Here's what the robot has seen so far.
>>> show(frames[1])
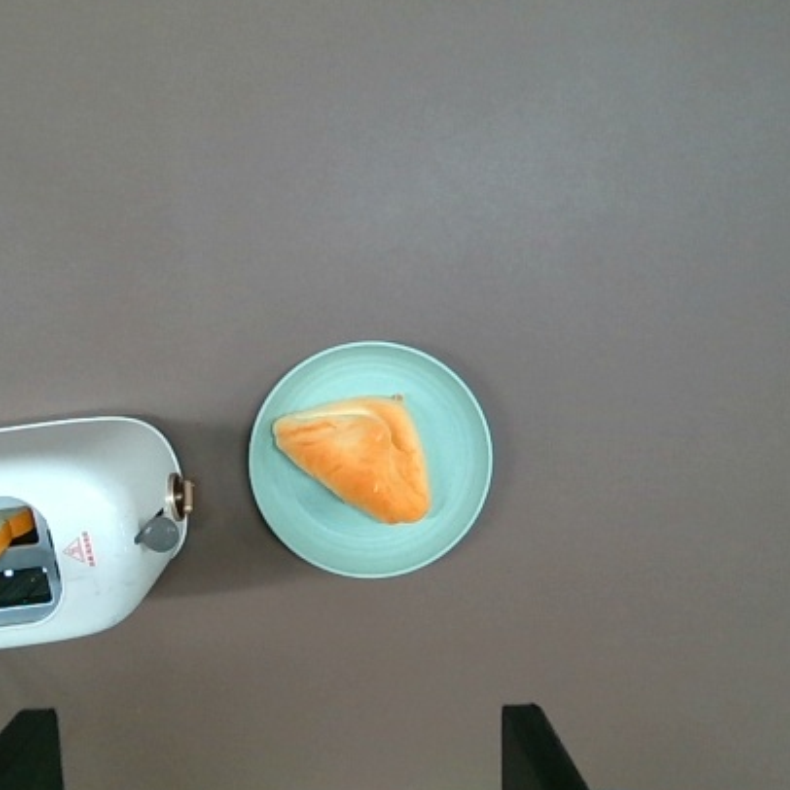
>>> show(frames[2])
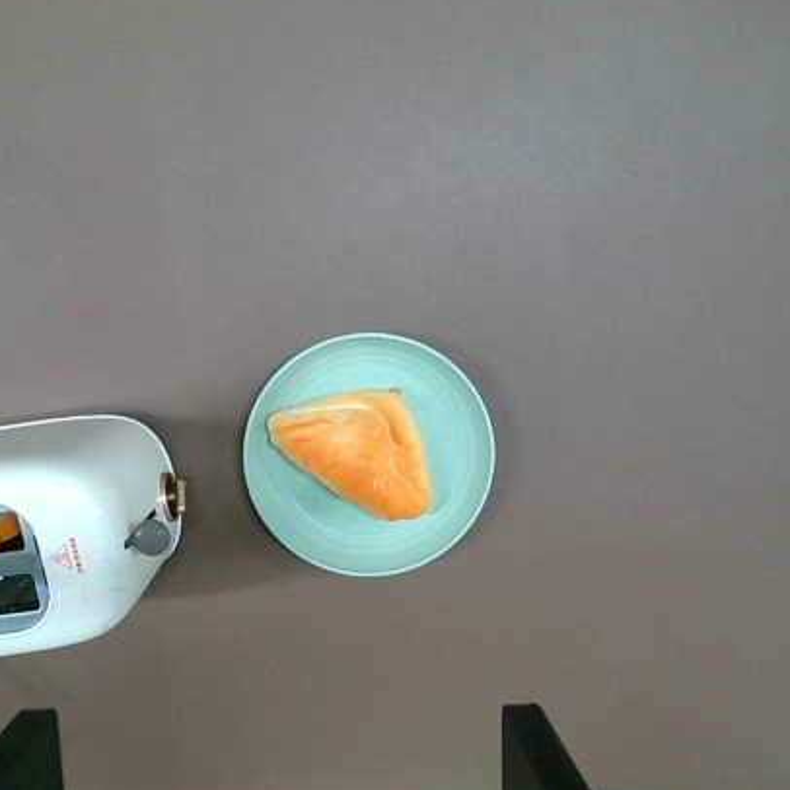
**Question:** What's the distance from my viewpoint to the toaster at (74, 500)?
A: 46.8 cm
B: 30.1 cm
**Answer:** A

